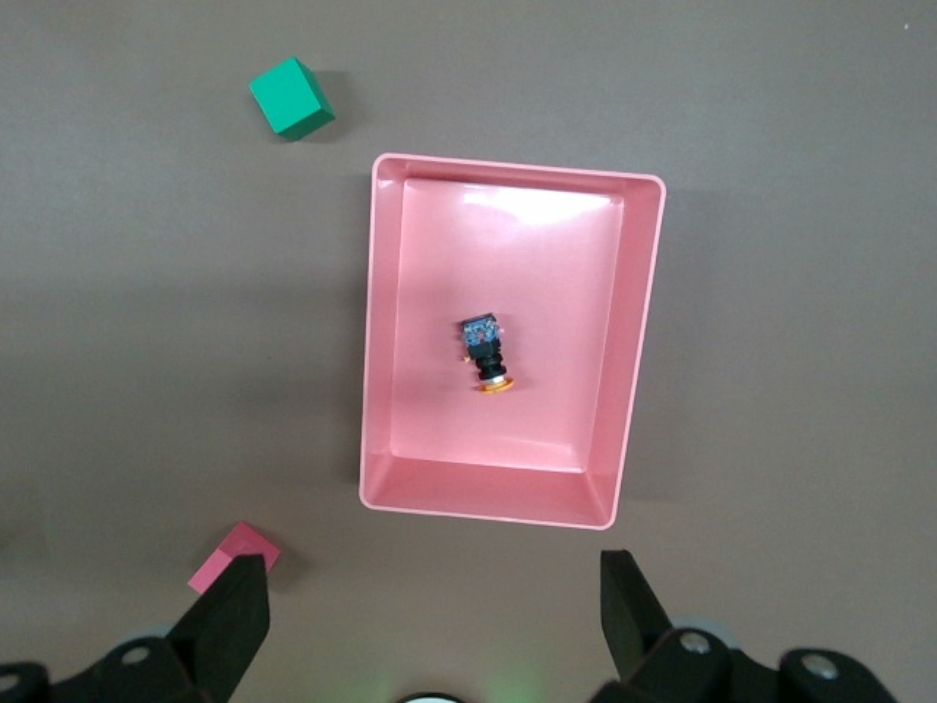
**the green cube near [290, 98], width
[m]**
0.056 meters

